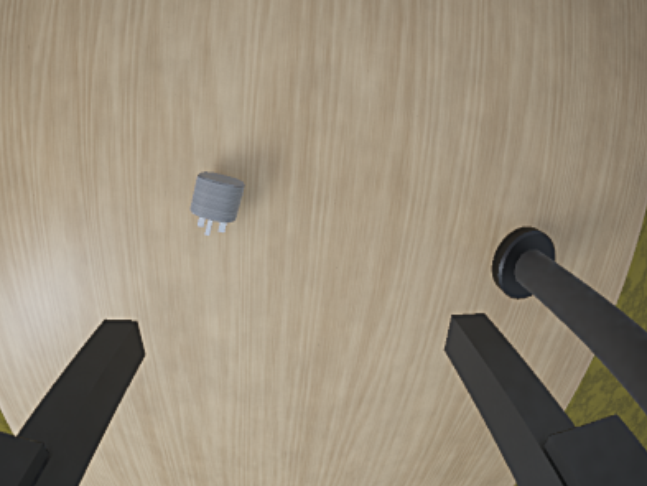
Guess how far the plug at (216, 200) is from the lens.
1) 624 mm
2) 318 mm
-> 2
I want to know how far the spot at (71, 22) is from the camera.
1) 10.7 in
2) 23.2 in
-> 1
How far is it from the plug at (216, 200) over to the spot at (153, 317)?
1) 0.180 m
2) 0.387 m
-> 1
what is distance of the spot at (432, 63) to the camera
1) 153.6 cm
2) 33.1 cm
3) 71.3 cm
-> 2
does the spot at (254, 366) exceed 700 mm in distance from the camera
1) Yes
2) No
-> 2
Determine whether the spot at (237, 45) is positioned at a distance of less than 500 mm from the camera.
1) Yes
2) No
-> 1
